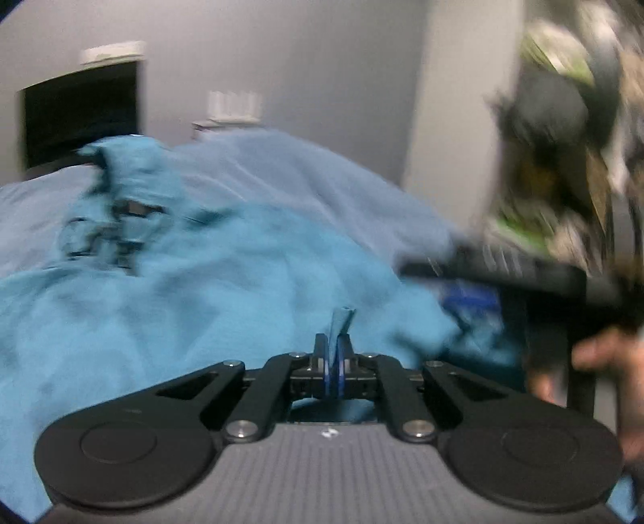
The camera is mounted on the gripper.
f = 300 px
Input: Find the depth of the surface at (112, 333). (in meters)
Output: 0.238 m or so.
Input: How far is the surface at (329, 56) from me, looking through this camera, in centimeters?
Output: It's 187.3 cm away.
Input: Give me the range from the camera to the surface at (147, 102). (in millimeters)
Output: That's 1401 mm.
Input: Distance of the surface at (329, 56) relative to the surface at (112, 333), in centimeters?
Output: My estimate is 242.6 cm.
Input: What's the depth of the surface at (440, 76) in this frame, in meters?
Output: Looks like 2.164 m.
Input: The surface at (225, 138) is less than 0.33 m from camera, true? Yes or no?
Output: No.
